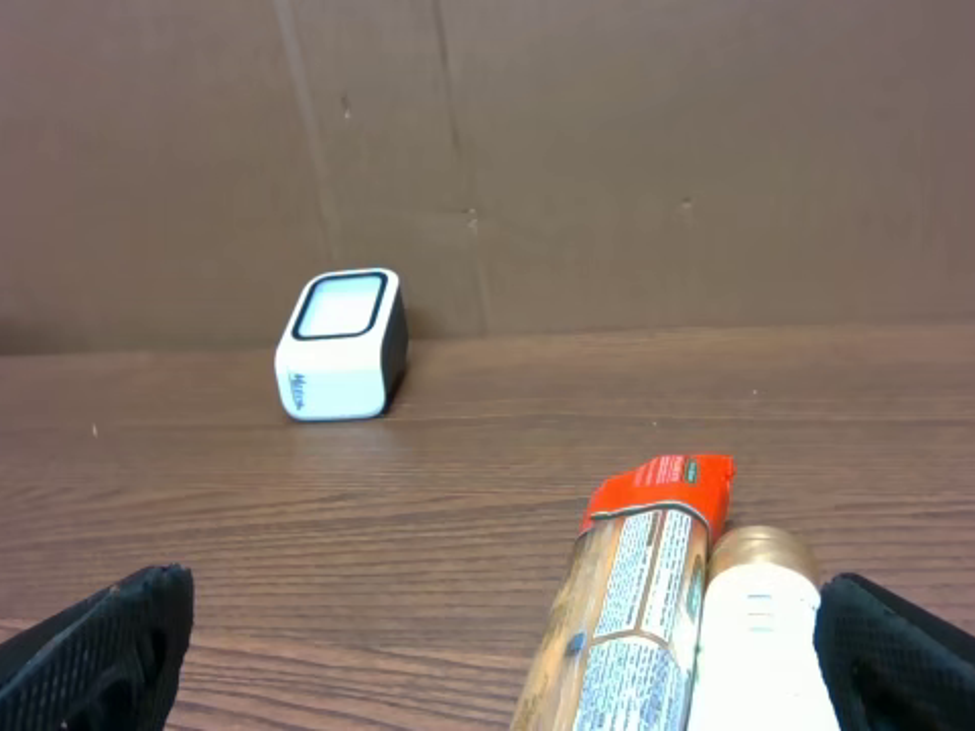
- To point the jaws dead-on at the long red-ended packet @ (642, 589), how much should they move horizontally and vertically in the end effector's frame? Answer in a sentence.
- To center the long red-ended packet @ (642, 589) on the tool axis, the gripper moves 5.4 cm to the right and 11.9 cm down.
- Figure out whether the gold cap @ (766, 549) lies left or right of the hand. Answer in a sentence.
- Relative to the gripper, the gold cap @ (766, 549) is on the right.
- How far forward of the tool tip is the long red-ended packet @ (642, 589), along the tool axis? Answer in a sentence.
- Along where the gripper points, the separation between its tips and the long red-ended packet @ (642, 589) is 12.8 cm.
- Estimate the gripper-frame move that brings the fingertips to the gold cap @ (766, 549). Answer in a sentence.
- The TCP reaches the gold cap @ (766, 549) after a tool-frame translation of 11.4 cm to the right, 12.2 cm down and 15.6 cm forward.
